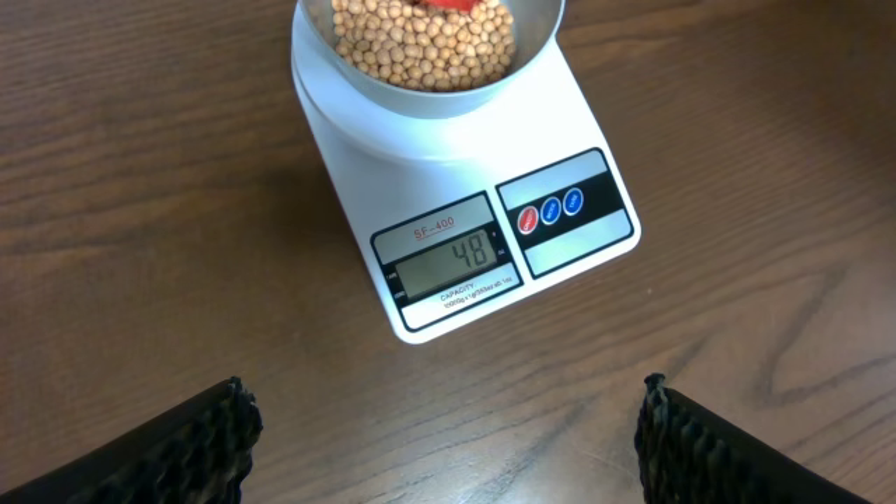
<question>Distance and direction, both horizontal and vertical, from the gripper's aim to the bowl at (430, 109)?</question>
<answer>Approximately 0.009 m to the left and 0.040 m up.</answer>
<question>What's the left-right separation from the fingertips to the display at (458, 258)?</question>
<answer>0.004 m to the right, approximately.</answer>
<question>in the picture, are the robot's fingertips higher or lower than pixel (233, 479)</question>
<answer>The robot's fingertips are higher in the picture.</answer>
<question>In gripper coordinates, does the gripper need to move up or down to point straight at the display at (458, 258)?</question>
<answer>In the gripper's frame, the vertical direction toward the display at (458, 258) is down.</answer>
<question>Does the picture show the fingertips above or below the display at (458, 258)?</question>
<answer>In the picture, the fingertips are below the display at (458, 258).</answer>
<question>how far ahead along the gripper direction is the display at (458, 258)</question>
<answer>0.145 m in the pointing direction.</answer>
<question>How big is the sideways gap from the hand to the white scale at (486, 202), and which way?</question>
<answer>0.019 m to the right, approximately.</answer>
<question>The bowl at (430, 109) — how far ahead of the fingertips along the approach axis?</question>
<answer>0.141 m more.</answer>
